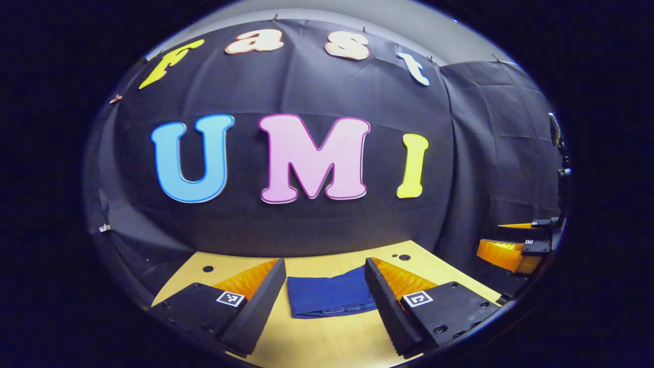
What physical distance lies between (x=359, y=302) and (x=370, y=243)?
0.330 metres

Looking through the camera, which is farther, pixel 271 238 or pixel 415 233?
pixel 415 233

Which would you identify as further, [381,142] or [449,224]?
[449,224]

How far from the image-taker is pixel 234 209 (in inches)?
18.36

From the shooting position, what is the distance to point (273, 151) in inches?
17.31

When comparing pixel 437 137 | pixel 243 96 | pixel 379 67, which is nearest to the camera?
pixel 243 96

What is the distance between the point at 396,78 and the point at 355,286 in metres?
0.969

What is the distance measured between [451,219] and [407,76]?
0.955 metres

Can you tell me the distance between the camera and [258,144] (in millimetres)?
436

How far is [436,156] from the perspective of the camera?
2.256 feet

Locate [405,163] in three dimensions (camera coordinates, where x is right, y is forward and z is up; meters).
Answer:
(0.329, 0.621, 0.112)

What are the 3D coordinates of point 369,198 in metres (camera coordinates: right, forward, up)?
(0.161, 0.598, -0.050)

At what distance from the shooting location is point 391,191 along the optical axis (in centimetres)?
62.9

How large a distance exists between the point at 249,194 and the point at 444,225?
3.613 feet

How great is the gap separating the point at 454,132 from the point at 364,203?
763 millimetres

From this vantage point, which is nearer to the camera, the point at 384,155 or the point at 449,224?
the point at 384,155

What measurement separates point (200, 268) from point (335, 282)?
61.3cm

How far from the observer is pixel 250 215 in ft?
1.603

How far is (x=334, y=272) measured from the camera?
588mm

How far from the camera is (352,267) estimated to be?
0.615 m

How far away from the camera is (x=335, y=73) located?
0.442m

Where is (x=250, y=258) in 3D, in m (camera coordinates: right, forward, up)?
(-0.343, 0.610, -0.366)

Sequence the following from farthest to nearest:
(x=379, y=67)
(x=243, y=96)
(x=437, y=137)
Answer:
1. (x=437, y=137)
2. (x=379, y=67)
3. (x=243, y=96)
